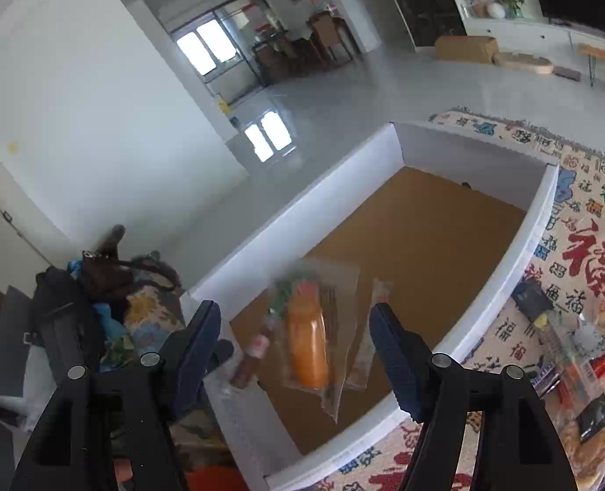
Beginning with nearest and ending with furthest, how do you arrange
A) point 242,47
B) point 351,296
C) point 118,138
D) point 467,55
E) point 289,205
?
point 351,296 < point 289,205 < point 118,138 < point 467,55 < point 242,47

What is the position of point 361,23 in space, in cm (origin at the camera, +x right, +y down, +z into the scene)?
(93.1, -329.7, 297.9)

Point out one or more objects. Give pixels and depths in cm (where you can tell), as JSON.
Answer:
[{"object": "orange bun packet", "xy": [307, 342]}, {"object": "bag", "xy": [106, 274], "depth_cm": 79.5}, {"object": "patterned cloth", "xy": [590, 252]}]

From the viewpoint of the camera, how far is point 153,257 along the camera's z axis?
3.274 ft

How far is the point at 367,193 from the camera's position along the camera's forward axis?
47.2 centimetres

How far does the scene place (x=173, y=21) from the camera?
3.127 metres

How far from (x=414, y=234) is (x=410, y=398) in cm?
34.6

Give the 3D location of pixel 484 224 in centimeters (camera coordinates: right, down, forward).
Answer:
(26.4, -2.8, 32.9)

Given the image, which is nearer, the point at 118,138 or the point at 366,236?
the point at 366,236

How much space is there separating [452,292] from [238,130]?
3344mm

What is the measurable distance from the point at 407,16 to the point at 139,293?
356.0 cm

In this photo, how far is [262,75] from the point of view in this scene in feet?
13.844

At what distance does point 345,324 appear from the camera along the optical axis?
34.2 centimetres

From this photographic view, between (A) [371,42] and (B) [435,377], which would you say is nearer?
(B) [435,377]

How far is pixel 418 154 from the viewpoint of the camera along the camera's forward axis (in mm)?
433

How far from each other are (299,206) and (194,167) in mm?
1630

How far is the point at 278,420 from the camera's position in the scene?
0.287 metres

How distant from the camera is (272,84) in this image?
14.076ft
